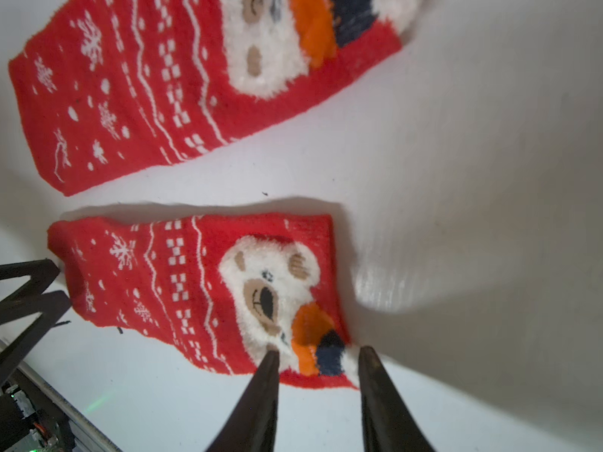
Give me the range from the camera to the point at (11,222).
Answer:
22.5 centimetres, roughly.
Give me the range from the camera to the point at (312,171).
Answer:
9.2 centimetres, roughly.
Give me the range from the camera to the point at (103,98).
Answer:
12.7 centimetres, roughly.
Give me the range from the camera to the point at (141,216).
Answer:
14.2 centimetres, roughly.
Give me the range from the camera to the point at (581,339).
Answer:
7.0 centimetres, roughly.
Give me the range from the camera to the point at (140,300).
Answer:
15.2 centimetres, roughly.
